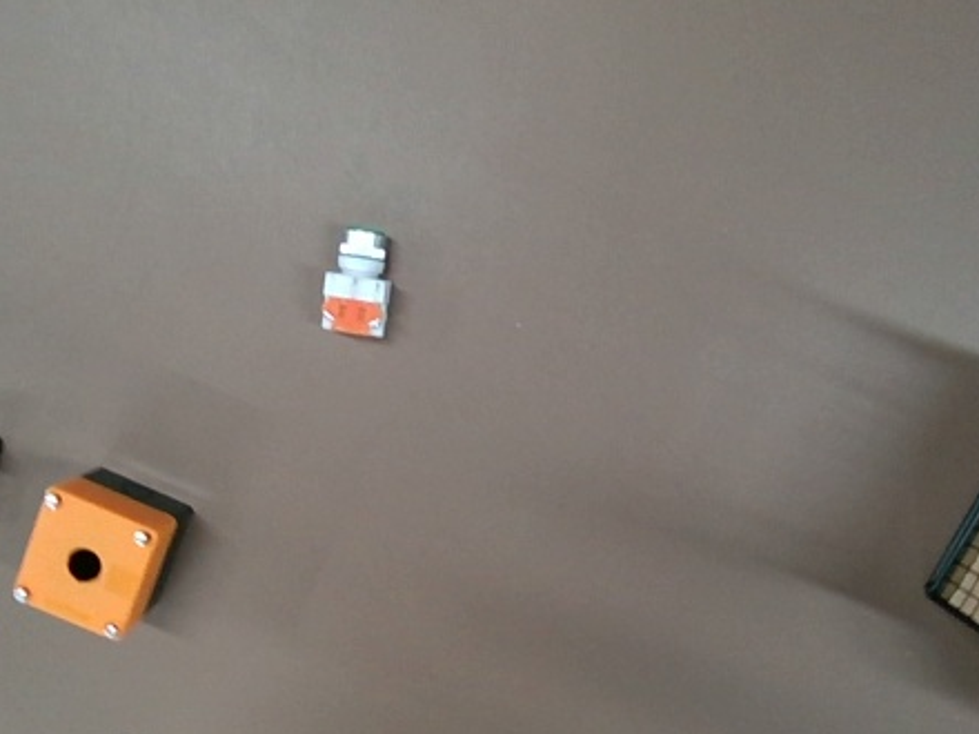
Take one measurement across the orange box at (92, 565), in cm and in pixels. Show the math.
Actual size: about 9.8 cm
Edge pixels: (70, 620), (128, 478)
Apparent size = sqrt((128 - 70)^2 + (620 - 478)^2) = 153 px
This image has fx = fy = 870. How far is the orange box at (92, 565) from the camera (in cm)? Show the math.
Distance from the camera = focal length * actual size / apparent size = 870 * 9.8 / 153 = 55.7 cm
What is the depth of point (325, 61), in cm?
51.5
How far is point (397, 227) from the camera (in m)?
0.533
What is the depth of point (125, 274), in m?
0.544
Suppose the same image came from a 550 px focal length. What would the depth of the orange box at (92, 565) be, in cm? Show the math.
Distance from the camera = focal length * actual size / apparent size = 550 * 9.8 / 153 = 35.2 cm
